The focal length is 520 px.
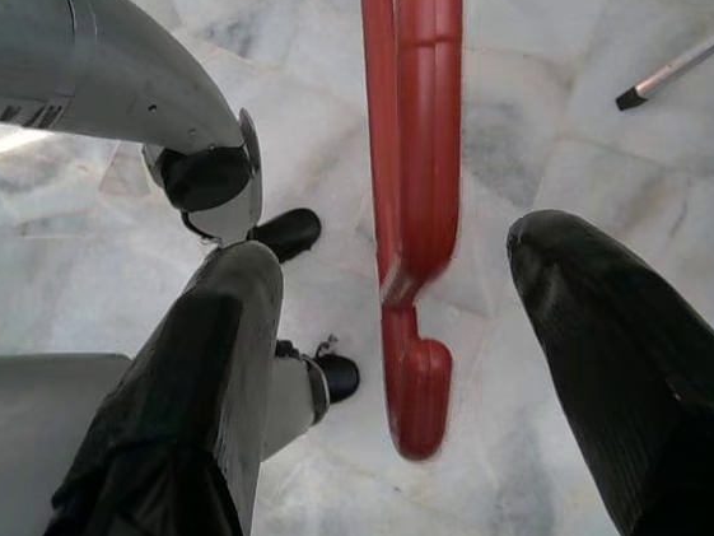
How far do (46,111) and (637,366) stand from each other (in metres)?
0.346

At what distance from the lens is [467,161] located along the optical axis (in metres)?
0.776

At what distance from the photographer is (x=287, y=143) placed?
0.819 m

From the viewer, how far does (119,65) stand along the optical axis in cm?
31.3

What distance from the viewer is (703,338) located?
62 mm

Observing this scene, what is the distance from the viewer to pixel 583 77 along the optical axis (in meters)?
0.783

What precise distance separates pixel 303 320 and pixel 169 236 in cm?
26.3

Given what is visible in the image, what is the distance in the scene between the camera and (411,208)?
8.4 cm

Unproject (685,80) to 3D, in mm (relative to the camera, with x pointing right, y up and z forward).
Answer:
(497, 283, 764)

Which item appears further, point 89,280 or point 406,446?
point 89,280

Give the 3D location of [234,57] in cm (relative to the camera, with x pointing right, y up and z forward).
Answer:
(-20.7, 35.6, 86.5)

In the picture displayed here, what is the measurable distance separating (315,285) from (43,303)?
0.458 meters

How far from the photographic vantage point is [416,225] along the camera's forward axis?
8.6cm

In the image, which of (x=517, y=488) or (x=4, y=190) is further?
(x=4, y=190)

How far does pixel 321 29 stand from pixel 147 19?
575 mm

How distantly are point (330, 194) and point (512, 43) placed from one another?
37.8 cm

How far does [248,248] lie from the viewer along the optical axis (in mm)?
96

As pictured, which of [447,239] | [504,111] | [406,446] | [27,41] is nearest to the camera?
[447,239]

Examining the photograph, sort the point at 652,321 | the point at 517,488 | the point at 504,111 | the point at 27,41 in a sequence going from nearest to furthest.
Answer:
the point at 652,321
the point at 27,41
the point at 517,488
the point at 504,111

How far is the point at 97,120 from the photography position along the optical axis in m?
0.334

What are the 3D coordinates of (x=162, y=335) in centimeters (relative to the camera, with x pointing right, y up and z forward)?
(-2.9, -1.0, 7.6)

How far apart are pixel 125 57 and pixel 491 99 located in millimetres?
609

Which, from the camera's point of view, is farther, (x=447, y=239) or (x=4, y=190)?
(x=4, y=190)
